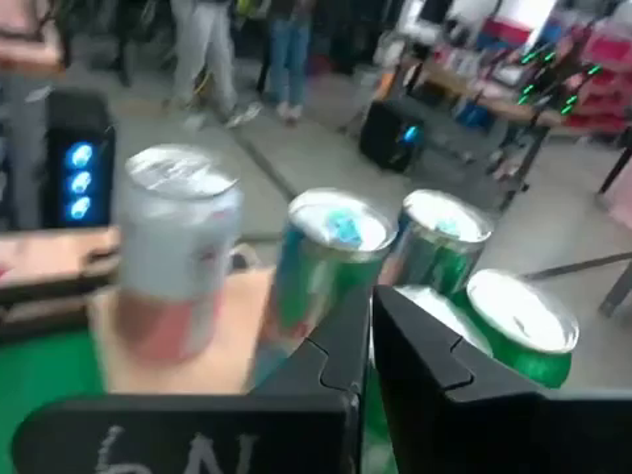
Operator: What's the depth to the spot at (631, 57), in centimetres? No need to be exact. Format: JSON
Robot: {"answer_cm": 515}
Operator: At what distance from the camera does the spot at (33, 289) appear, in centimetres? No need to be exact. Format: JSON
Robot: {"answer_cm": 48}
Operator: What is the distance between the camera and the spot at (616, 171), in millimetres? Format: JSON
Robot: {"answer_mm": 4069}
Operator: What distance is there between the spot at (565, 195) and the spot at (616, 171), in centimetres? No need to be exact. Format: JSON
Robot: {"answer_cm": 58}
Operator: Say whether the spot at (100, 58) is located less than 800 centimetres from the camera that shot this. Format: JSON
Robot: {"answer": true}
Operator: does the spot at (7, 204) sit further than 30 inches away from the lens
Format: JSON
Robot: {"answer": true}
